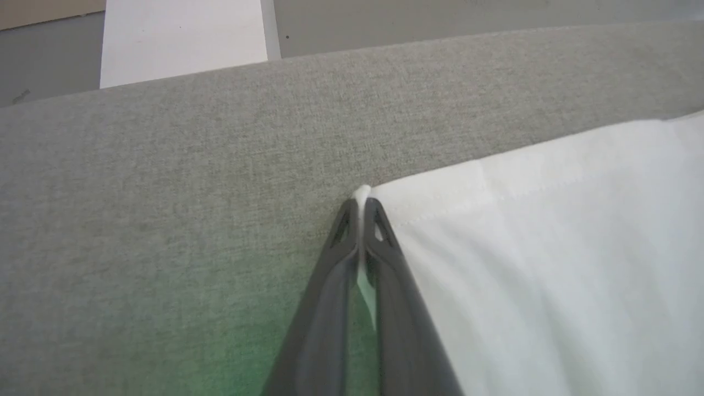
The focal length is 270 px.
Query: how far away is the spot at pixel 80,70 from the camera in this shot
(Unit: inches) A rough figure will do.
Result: 19 in.
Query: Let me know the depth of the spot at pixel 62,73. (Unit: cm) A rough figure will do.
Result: 48 cm.
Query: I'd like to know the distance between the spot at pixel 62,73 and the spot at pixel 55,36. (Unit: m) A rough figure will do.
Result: 0.09 m.
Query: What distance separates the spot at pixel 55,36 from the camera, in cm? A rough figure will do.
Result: 50 cm.
